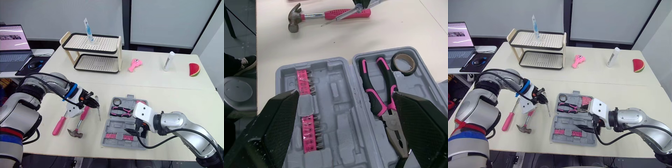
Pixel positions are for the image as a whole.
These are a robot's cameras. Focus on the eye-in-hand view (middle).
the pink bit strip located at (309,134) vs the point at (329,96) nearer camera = the pink bit strip located at (309,134)
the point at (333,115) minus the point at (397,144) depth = 3 cm
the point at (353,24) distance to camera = 29 cm
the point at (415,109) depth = 7 cm
